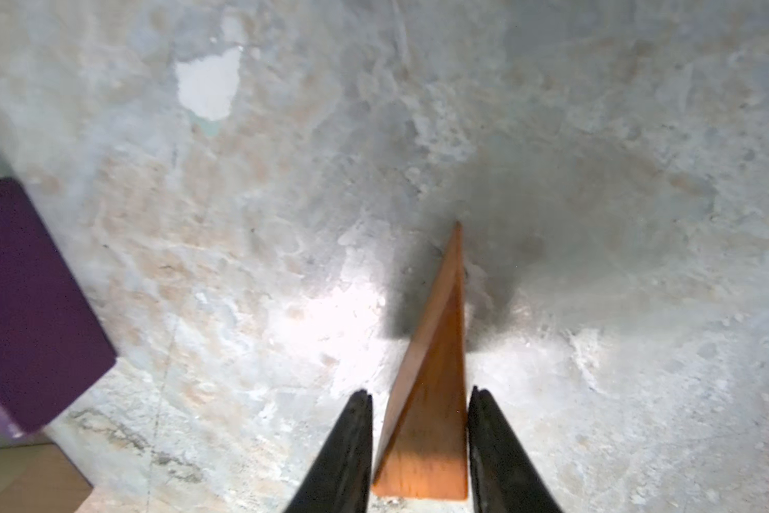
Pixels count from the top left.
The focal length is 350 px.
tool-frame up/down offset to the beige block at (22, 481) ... Down by 4 centimeters.
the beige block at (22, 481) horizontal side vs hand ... Left.
